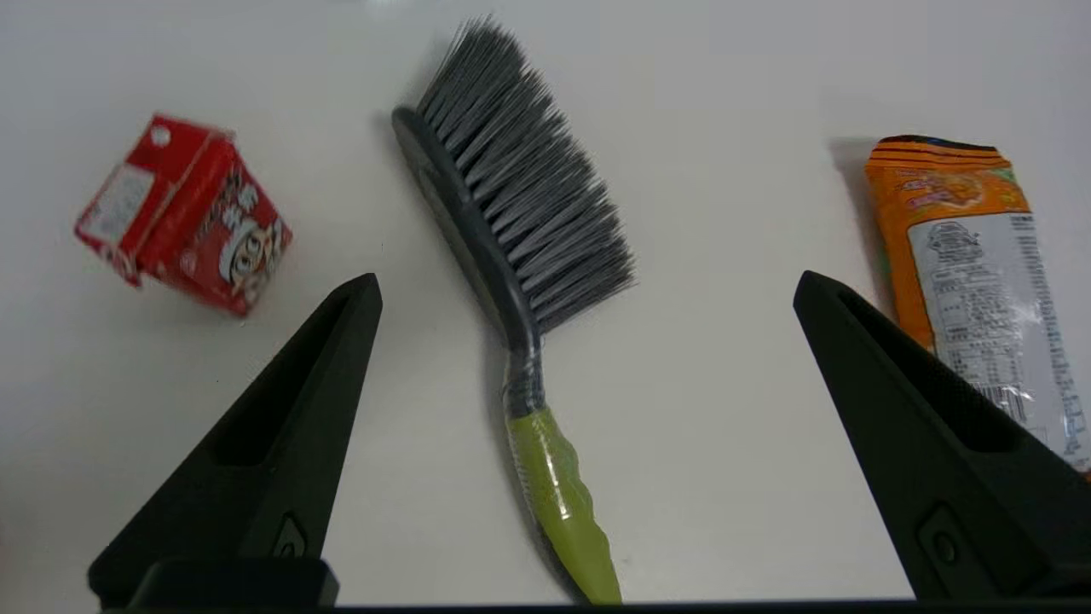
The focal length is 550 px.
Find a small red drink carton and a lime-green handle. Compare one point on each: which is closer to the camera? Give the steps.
Small red drink carton: at (184, 226), depth ~ 18.3 cm
Lime-green handle: at (559, 491), depth ~ 24.8 cm
Compare the depths: 18.3 < 24.8
Closer to the camera: small red drink carton
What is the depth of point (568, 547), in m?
0.246
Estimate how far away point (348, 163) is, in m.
0.286
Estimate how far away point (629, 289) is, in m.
0.307
